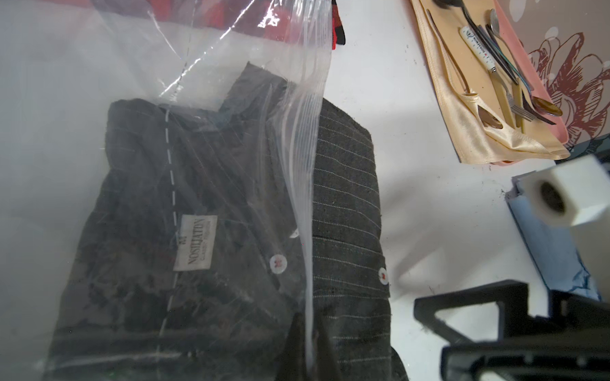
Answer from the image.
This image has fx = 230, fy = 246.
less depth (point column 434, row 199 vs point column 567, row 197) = Point column 567, row 197.
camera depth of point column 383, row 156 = 253 millimeters.
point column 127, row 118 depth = 148 millimeters.
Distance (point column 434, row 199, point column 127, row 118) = 293 millimeters.
